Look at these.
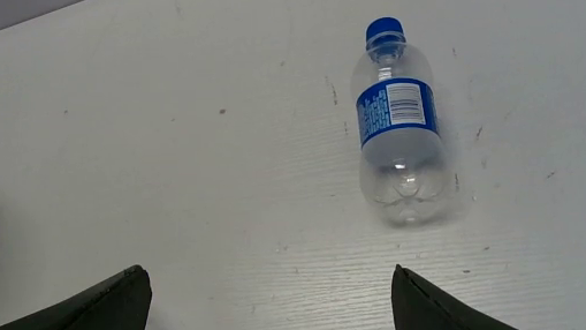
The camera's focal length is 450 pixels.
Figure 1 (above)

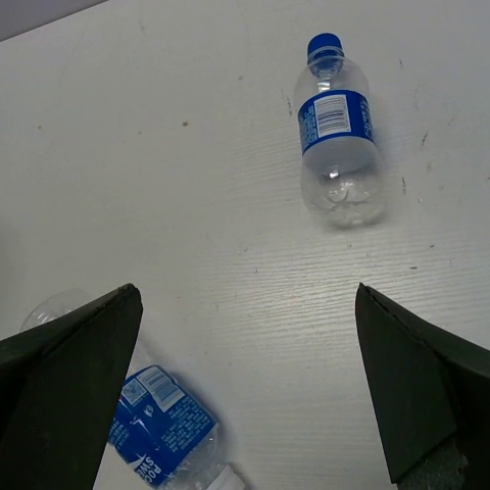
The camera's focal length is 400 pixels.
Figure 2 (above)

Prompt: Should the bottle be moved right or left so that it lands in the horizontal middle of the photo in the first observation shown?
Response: left

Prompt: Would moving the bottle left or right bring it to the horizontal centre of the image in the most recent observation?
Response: left

